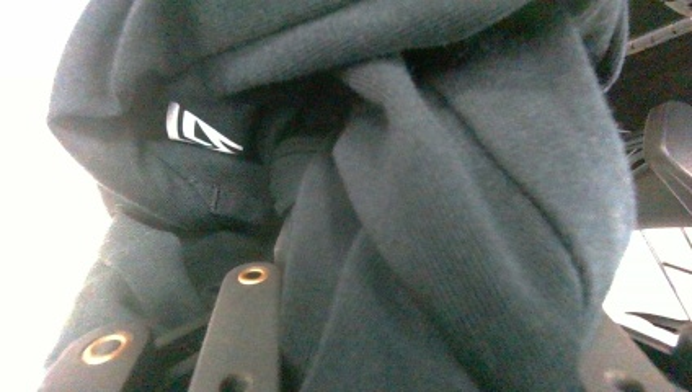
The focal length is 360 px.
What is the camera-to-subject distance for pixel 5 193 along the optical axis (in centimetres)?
24.0

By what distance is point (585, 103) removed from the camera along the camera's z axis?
64 mm

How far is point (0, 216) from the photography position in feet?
0.78

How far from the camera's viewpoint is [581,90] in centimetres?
6.4

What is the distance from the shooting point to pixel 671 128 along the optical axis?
0.37m
